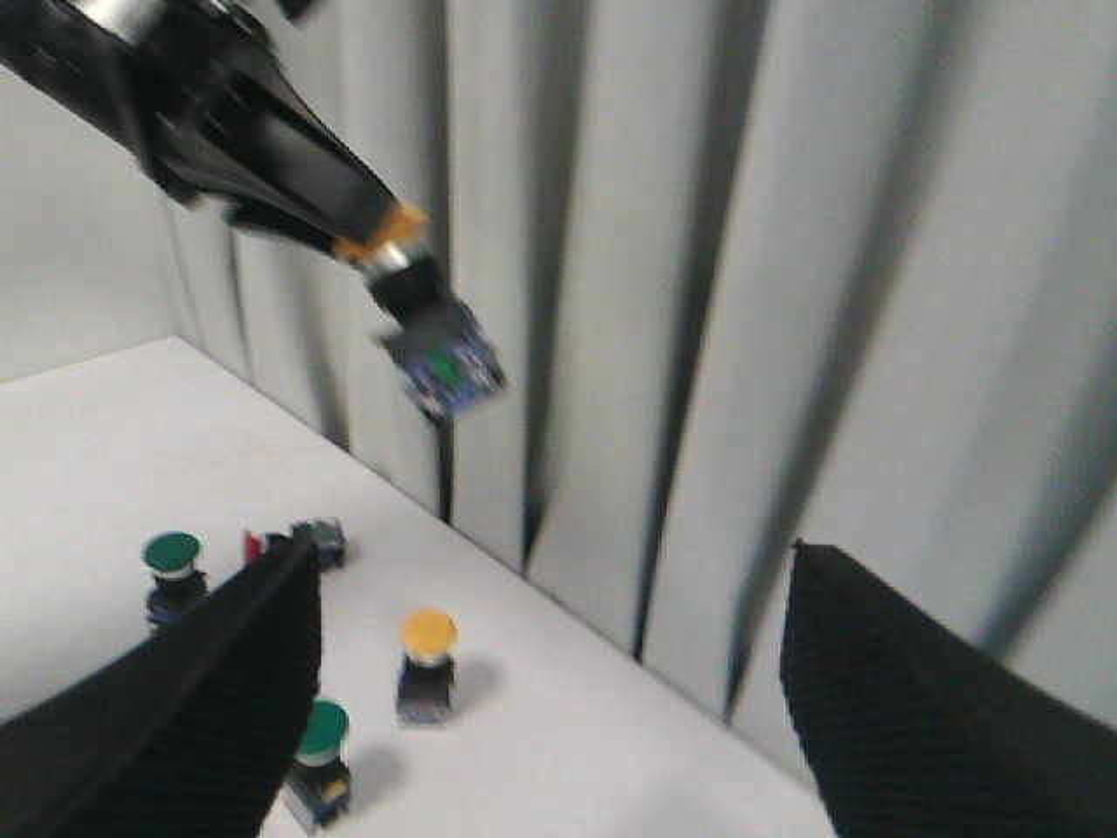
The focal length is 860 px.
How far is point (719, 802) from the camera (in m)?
0.587
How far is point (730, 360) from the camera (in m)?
0.497
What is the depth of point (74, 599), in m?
0.661
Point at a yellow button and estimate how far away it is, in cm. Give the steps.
Pixel: (428, 632)
Edge pixels: (402, 631), (456, 631)
Size in pixels = 456 - 402 = 54 px
Physical size ~ 3.6 cm
Distance = focal length * physical size / size in pixels = 860 * 3.6 / 54 = 57.3 cm
